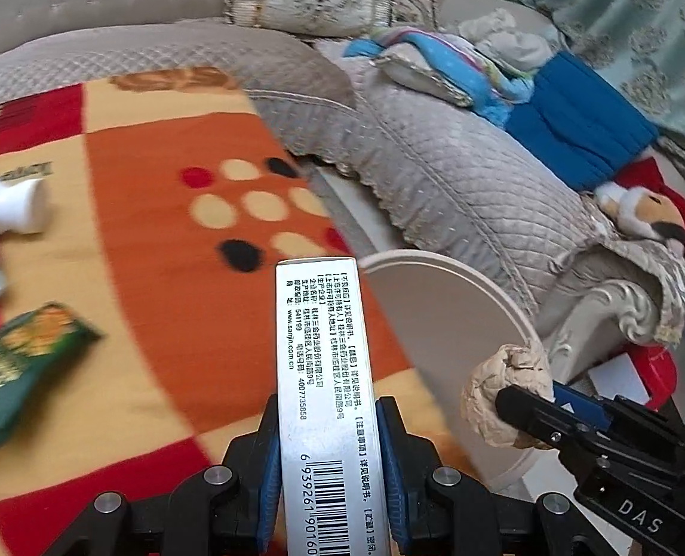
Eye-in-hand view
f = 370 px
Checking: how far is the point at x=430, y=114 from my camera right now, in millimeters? 919
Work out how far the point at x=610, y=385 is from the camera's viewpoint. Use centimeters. 73.7
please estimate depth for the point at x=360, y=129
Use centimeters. 112.3
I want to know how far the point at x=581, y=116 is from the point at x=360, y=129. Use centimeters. 71.3
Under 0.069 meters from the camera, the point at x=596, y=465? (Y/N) N
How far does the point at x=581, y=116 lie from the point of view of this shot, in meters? 0.875
